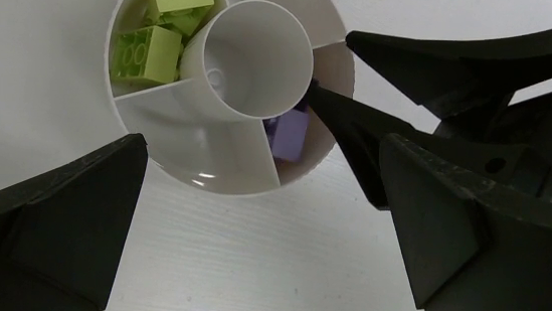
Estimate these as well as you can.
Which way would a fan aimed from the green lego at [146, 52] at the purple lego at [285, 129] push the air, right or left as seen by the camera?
right

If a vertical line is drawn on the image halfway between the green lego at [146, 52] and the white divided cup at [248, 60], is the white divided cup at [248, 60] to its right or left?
right

